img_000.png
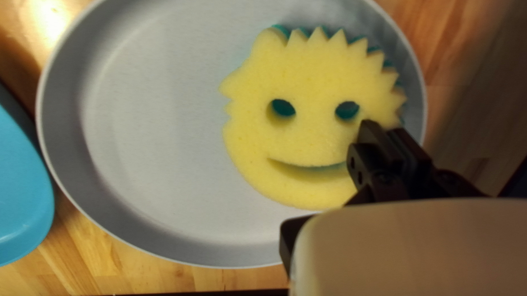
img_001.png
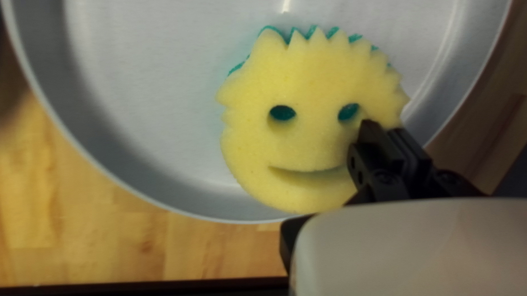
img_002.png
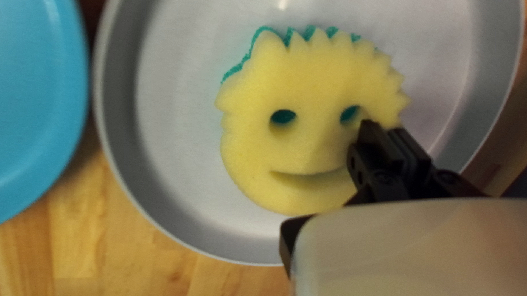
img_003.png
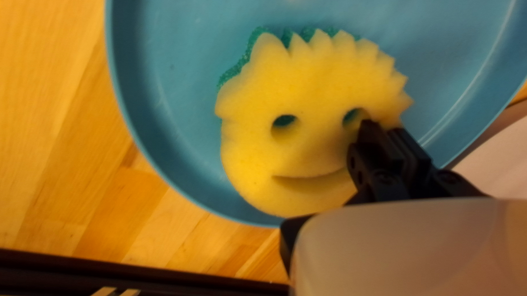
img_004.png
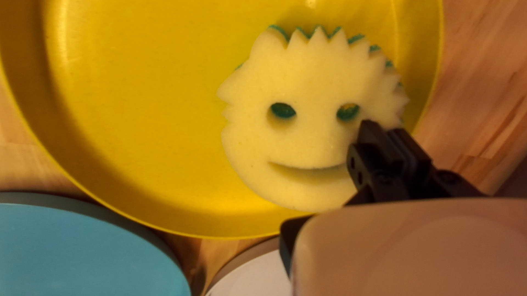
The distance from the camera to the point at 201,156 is 22 centimetres.
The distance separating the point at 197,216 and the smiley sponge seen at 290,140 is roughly 13 centimetres.
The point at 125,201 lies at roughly 21 centimetres from the camera.
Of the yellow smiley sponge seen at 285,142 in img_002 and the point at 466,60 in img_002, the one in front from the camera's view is the yellow smiley sponge seen at 285,142 in img_002.
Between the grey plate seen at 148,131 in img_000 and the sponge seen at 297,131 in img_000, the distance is 11 centimetres.
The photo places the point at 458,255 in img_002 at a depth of 6 centimetres.
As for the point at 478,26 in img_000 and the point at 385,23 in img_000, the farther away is the point at 478,26 in img_000.
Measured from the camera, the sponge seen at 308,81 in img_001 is 14 centimetres away.
